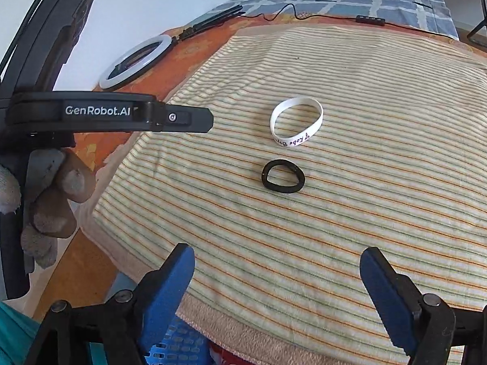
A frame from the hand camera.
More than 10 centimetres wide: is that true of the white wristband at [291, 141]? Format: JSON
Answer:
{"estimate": false}
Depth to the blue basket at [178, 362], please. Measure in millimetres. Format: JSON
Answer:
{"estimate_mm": 301}
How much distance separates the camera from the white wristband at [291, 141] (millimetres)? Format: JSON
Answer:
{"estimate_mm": 252}
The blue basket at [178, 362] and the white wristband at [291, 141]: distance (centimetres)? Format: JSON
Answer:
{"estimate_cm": 38.0}
